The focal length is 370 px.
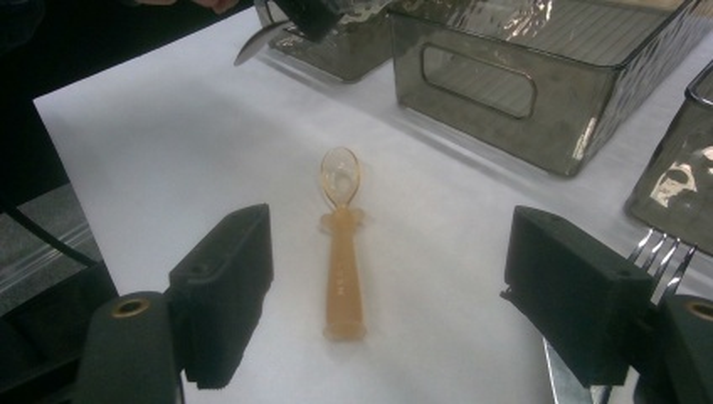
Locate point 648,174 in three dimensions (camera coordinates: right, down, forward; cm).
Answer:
(14.8, -1.5, 18.3)

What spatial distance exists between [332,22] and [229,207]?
0.458 feet

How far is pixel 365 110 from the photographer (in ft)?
1.016

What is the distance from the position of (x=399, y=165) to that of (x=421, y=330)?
119 millimetres

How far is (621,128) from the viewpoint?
0.249 meters

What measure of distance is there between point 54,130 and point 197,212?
0.236 m

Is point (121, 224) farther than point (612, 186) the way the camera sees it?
Yes

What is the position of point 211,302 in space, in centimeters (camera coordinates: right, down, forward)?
(-2.6, 1.8, 6.6)

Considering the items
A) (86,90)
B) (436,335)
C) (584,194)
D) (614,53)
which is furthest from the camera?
(86,90)

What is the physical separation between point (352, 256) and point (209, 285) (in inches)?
5.64

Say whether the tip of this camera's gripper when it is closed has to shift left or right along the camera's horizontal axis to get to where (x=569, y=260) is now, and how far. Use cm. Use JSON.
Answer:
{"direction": "right", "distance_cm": 3.6}

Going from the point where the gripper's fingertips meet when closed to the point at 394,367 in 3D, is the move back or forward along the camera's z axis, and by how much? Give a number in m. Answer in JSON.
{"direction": "forward", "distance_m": 0.059}

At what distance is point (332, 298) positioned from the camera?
18.4 cm

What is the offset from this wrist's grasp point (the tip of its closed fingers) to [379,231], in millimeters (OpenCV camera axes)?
(6, 9, 112)

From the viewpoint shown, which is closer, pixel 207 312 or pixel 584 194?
pixel 207 312

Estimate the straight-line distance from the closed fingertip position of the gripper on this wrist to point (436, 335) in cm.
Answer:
9.2

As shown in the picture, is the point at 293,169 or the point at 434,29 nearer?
the point at 434,29

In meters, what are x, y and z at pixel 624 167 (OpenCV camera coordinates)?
(0.170, -0.023, 0.228)

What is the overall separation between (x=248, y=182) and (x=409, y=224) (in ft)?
0.414

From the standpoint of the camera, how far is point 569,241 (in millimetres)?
78

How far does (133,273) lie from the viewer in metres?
0.232

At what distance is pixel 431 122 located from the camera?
11.26 inches

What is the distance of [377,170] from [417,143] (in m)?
0.039

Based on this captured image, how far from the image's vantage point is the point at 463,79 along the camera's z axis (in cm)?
30.1

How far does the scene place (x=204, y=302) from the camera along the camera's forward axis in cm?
6.6

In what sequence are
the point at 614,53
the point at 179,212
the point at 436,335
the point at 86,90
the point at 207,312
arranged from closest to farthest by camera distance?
the point at 207,312
the point at 436,335
the point at 179,212
the point at 614,53
the point at 86,90

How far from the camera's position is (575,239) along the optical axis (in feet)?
0.257
